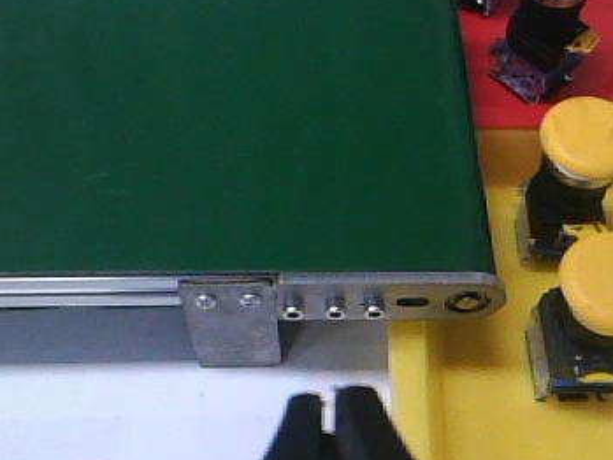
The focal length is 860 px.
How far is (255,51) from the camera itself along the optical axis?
35.1cm

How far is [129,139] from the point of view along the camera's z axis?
327 mm

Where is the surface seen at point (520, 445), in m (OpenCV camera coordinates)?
(0.083, 0.083, 0.334)

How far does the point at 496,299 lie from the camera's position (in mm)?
303

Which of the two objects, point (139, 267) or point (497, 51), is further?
point (497, 51)

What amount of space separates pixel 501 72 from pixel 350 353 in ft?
0.54

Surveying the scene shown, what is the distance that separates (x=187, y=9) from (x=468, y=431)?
20.6 centimetres

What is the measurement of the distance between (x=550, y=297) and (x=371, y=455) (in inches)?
9.85

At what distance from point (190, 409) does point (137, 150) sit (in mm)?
105

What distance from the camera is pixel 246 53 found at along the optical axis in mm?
351

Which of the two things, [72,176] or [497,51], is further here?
[497,51]

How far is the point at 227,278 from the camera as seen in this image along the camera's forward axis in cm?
29.7

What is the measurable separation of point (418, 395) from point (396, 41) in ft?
0.47

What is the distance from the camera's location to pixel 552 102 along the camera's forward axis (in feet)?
1.40

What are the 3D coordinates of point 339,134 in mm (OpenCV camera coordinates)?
(13, -37, 329)

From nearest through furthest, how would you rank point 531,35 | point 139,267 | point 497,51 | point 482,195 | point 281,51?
1. point 139,267
2. point 482,195
3. point 281,51
4. point 531,35
5. point 497,51

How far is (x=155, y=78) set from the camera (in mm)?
343

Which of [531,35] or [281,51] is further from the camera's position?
[531,35]

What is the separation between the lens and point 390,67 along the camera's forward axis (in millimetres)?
347

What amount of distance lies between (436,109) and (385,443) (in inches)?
9.96

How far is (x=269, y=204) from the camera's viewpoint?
1.023ft

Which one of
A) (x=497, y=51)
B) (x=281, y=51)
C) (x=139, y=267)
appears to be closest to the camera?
(x=139, y=267)

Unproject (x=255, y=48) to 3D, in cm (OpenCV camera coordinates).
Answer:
(-2.1, -7.4, 35.2)
